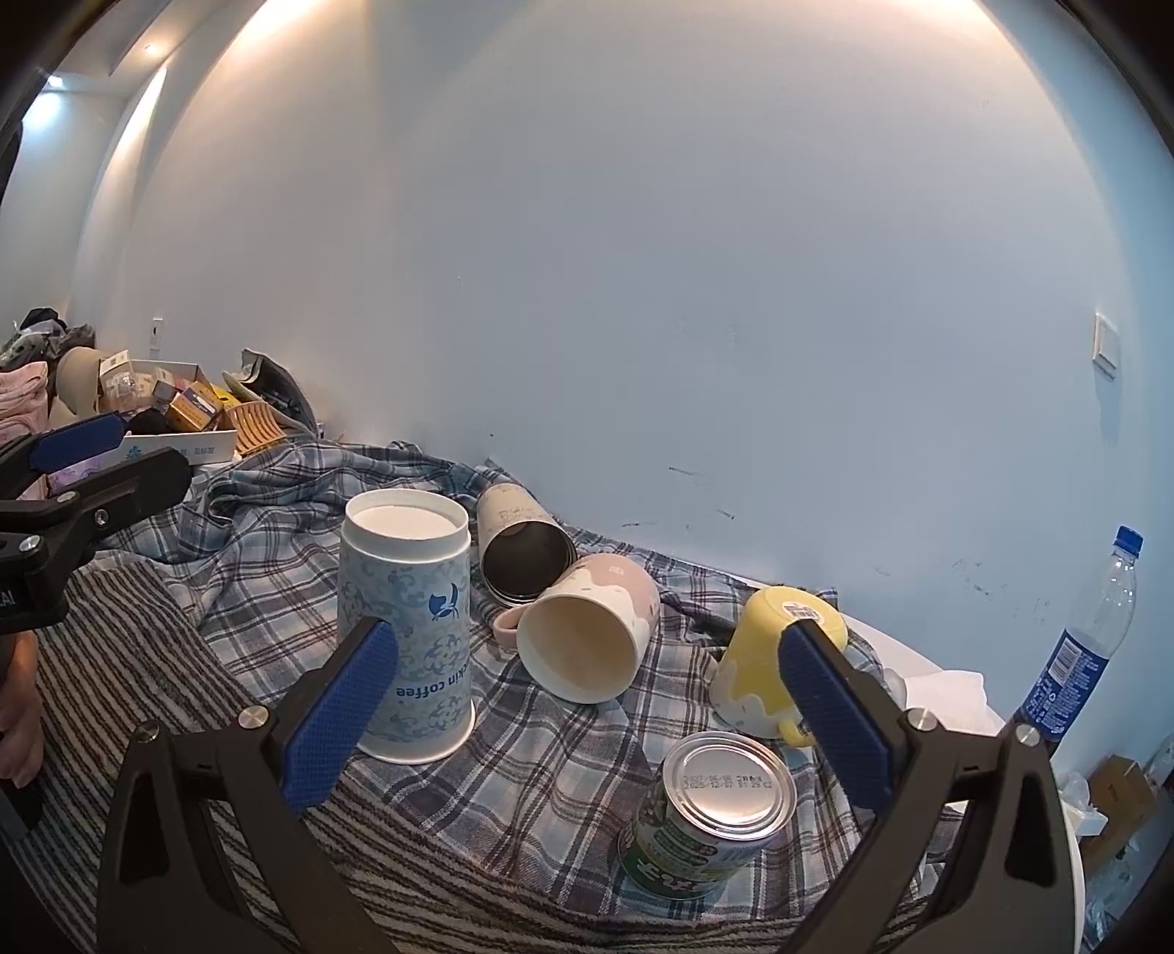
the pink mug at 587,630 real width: 7.6 cm
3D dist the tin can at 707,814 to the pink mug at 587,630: 14.7 cm
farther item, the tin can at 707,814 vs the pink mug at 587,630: the pink mug
